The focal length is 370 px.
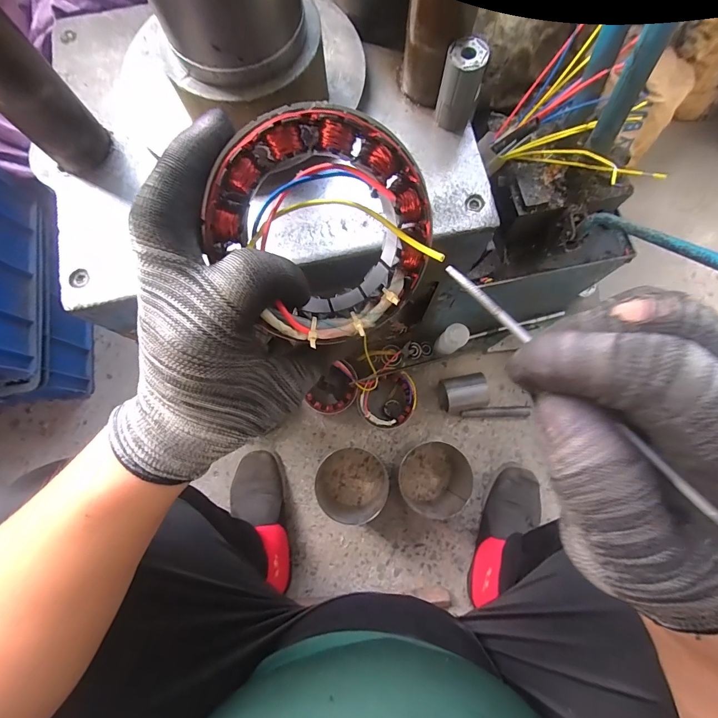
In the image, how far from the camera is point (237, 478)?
73.7 centimetres

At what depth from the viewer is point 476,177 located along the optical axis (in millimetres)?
399

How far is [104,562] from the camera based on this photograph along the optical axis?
0.225 meters

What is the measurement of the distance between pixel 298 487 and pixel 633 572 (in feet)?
2.304

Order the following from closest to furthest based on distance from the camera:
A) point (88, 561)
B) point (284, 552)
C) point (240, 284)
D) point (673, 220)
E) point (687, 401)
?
1. point (687, 401)
2. point (240, 284)
3. point (88, 561)
4. point (284, 552)
5. point (673, 220)

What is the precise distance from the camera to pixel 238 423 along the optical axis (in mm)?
202

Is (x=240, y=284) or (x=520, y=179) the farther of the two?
(x=520, y=179)

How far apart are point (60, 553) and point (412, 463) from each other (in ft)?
2.078

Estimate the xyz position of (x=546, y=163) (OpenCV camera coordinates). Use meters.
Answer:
(0.249, -0.260, 0.490)

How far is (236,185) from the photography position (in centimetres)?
17.1

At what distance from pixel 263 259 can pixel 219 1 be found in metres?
0.232

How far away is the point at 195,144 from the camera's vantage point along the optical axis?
16.2 centimetres

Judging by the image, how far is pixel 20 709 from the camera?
0.222 m

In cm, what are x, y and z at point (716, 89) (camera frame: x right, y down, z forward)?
(83.2, -62.8, 85.9)

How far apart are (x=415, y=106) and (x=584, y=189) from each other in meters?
0.256

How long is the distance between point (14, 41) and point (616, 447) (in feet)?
1.619

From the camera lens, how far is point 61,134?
36.2cm

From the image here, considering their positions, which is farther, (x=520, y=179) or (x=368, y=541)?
(x=368, y=541)

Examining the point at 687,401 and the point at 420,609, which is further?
the point at 420,609

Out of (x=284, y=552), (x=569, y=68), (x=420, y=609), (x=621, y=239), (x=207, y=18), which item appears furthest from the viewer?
(x=284, y=552)

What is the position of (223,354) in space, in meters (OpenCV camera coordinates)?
(-0.064, -0.002, 0.176)

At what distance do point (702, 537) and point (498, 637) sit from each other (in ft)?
1.138

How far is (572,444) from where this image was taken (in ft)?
0.396
